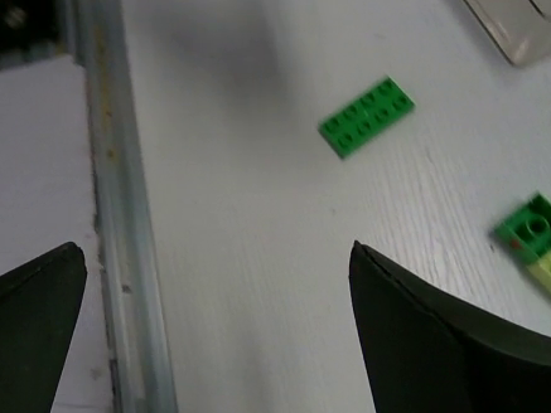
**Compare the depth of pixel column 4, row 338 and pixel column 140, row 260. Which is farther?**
Pixel column 140, row 260 lies farther out.

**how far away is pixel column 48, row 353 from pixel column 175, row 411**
Close to 23.9 cm.

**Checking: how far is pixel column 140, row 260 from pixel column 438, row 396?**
That's roughly 30.5 cm.

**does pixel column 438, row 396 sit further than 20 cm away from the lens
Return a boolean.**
False

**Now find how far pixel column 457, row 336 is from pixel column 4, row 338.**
Estimated: 8.5 cm.

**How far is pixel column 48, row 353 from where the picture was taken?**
I'd say 11.8 cm.

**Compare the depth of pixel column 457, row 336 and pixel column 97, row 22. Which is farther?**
Pixel column 97, row 22.

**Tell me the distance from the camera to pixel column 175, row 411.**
33.3 cm.

